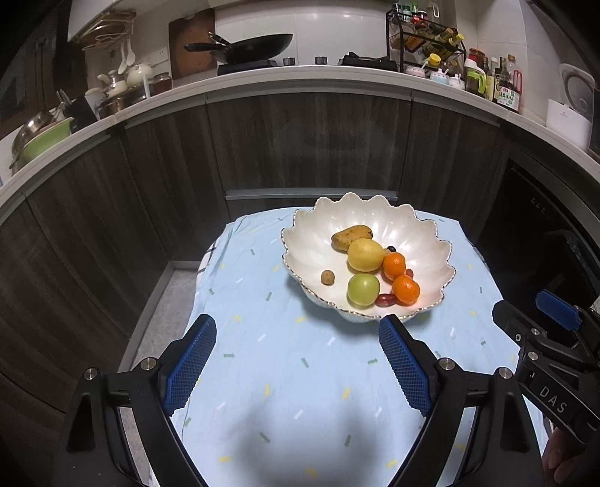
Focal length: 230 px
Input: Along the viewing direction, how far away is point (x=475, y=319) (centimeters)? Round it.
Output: 29 centimeters
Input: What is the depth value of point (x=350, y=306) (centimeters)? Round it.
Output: 33 centimeters
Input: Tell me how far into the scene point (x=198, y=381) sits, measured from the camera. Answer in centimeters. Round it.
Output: 25 centimeters
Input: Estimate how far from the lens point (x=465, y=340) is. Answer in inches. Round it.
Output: 10 inches
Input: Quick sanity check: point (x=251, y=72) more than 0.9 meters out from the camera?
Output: no
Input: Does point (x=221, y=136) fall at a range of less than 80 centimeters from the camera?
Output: yes
